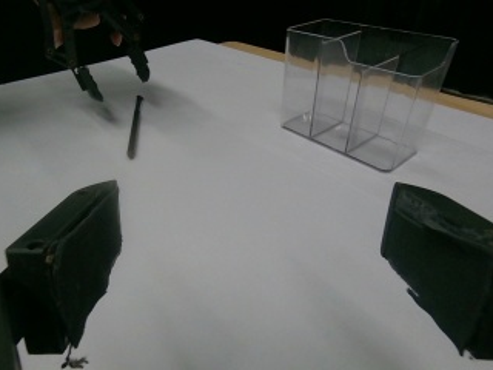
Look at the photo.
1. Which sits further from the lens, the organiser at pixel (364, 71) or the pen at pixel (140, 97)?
pen
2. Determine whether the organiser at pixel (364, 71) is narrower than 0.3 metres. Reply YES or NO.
YES
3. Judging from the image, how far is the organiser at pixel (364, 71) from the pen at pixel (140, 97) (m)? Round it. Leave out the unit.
0.28
